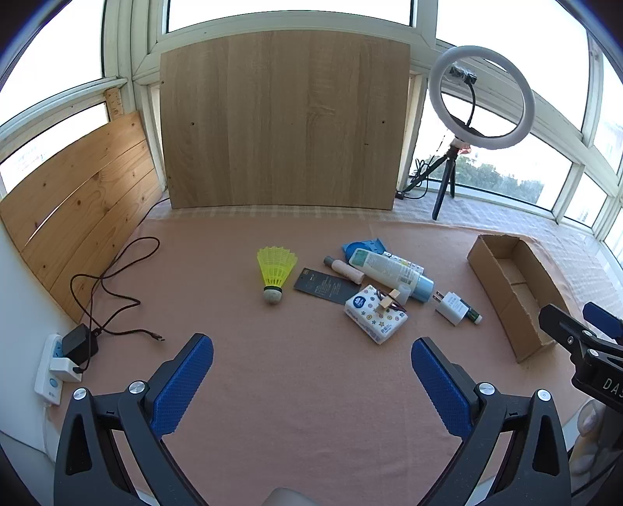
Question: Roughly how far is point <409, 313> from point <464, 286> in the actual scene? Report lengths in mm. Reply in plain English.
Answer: 147 mm

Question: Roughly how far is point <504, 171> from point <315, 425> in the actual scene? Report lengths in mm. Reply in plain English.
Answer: 945 mm

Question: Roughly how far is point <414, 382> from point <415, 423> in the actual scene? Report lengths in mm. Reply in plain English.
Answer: 58 mm

